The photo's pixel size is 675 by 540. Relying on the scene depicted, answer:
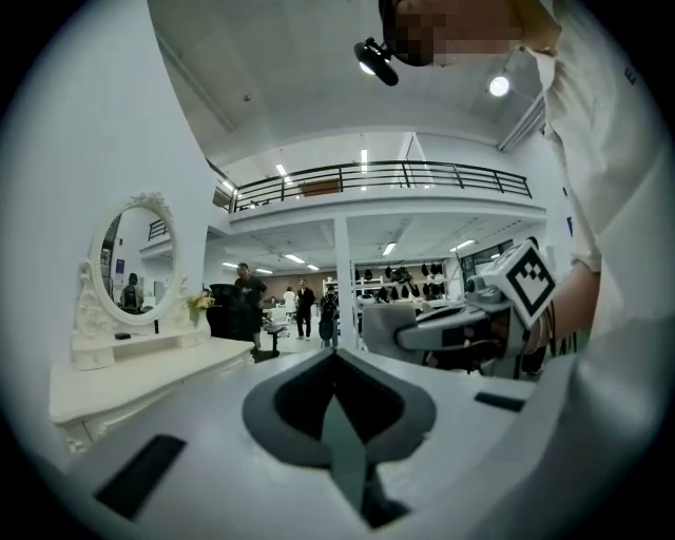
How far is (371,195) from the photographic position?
2736 mm

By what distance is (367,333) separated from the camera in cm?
18.9

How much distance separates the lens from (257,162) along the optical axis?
3933 millimetres

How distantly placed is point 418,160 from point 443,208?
53.39 inches

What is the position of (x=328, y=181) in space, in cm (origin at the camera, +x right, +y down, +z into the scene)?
(-17.3, -192.0, 317.1)

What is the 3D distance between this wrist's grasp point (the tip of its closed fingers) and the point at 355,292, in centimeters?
270.5

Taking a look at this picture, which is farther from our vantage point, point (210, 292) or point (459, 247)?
point (459, 247)

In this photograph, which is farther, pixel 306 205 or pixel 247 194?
pixel 247 194

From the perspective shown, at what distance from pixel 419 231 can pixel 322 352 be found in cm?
436.8

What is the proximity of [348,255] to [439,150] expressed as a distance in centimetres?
361.6

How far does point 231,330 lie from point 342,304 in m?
1.817

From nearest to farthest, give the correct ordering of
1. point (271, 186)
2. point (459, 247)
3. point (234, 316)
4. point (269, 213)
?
point (234, 316) < point (269, 213) < point (271, 186) < point (459, 247)

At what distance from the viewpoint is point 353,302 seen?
262.9 centimetres

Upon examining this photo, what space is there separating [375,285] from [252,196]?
11.475 ft

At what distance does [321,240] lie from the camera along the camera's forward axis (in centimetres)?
456.8

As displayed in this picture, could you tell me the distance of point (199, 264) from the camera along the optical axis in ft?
3.150

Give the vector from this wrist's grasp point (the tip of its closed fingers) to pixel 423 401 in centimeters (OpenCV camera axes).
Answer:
(2.7, -0.1, -6.2)

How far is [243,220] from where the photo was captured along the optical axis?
10.259ft

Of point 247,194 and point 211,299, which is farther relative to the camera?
point 247,194

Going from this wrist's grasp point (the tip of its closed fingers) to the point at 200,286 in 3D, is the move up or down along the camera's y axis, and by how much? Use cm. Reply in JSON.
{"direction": "down", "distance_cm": 6.2}

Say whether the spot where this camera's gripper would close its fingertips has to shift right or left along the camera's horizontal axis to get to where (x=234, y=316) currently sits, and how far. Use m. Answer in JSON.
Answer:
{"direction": "left", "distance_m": 0.775}

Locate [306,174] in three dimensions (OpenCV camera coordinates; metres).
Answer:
(-0.703, -2.249, 3.353)

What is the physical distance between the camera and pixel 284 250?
16.522 feet

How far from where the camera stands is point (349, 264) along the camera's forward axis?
106.15 inches

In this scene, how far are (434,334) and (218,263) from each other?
203.31 inches

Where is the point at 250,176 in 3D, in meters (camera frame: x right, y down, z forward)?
(-2.734, -2.996, 4.270)

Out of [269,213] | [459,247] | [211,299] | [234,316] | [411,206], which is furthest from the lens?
[459,247]
